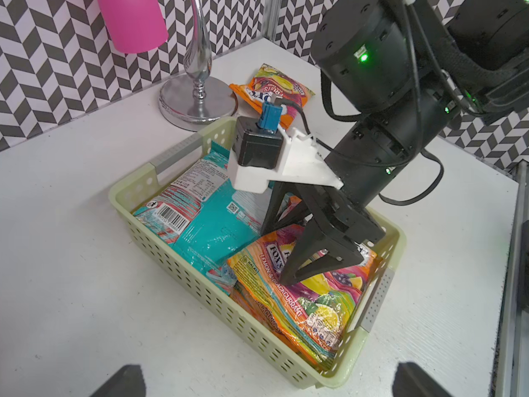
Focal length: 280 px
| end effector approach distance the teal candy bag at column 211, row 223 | 8.9 in |
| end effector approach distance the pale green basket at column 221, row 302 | 6.1 in |
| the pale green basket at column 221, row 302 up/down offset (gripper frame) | 4.9 in down |
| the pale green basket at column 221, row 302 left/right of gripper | Left |
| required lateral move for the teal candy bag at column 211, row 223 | Left |
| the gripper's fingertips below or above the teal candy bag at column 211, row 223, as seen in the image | Below |
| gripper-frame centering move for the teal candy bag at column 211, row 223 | 1.8 in left, 3.1 in down |
